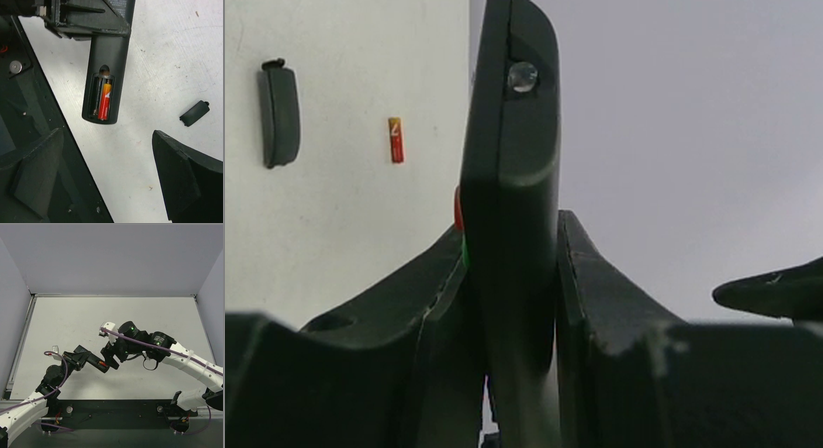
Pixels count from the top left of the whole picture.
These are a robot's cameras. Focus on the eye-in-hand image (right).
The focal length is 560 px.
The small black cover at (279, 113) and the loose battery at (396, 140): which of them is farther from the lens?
The loose battery
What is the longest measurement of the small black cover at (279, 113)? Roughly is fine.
Roughly 6 cm
